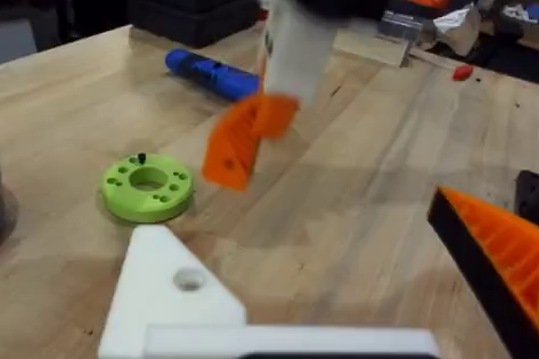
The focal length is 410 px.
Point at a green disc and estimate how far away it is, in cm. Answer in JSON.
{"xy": [148, 180], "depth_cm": 43.3}
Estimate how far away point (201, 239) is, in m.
0.385
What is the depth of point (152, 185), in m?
0.431
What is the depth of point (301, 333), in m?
0.089
